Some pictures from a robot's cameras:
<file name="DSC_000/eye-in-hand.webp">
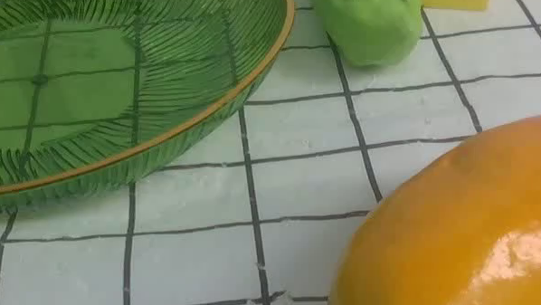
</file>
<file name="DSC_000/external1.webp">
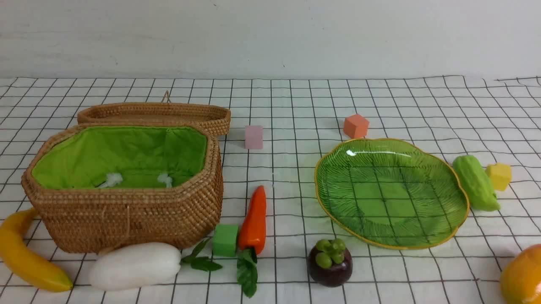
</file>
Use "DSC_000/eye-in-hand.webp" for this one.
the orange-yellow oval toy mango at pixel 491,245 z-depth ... 22.7 cm.
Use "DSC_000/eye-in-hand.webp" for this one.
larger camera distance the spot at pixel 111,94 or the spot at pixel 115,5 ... The spot at pixel 115,5.
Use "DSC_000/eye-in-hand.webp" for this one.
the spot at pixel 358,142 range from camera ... 34.7 cm.
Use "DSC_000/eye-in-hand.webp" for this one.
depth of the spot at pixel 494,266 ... 22.4 cm.
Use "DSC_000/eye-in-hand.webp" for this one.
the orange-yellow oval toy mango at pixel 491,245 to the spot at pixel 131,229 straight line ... 14.1 cm.
